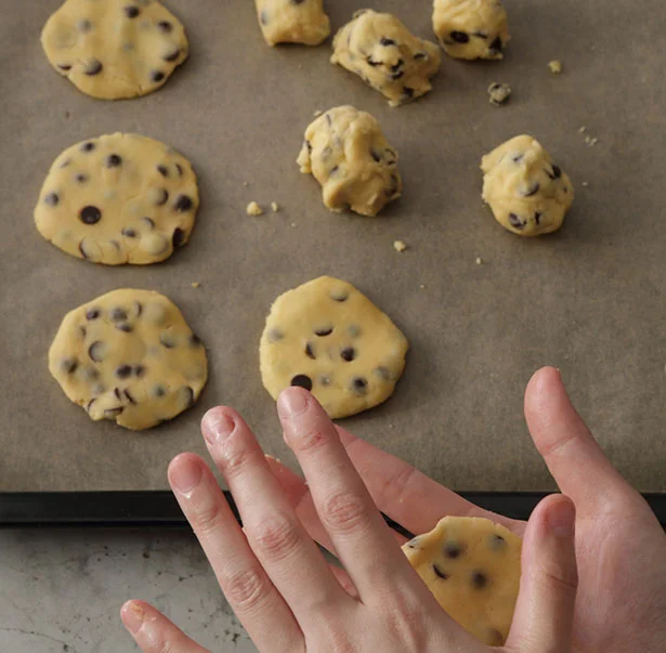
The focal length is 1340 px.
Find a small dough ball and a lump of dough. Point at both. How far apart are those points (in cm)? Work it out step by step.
Small dough ball: pixel (387, 56), depth ≈ 54.0 cm
Lump of dough: pixel (351, 161), depth ≈ 52.1 cm
Difference across the image ≈ 4.7 cm
Depth difference = 54.0 − 52.1 = 1.9 cm
Distance = √(difference across the image² + depth difference²) = √(4.7² + 1.9²) = 5.1 cm
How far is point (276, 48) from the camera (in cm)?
56.9
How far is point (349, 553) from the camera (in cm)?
37.6
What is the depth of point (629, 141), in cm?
54.9
